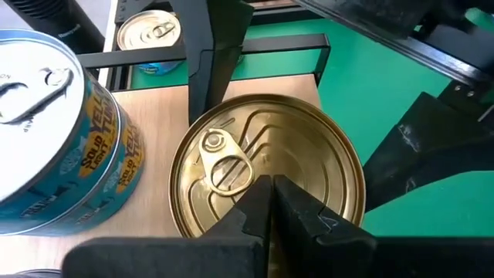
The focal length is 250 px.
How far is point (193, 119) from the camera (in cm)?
12.3
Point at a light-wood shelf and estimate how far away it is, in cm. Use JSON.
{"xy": [154, 100], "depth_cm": 17.0}
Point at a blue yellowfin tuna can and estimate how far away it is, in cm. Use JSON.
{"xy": [62, 132], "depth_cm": 9.4}
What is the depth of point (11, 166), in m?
0.089
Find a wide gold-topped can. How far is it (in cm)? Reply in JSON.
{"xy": [270, 161], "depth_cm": 11.4}
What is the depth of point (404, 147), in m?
0.108
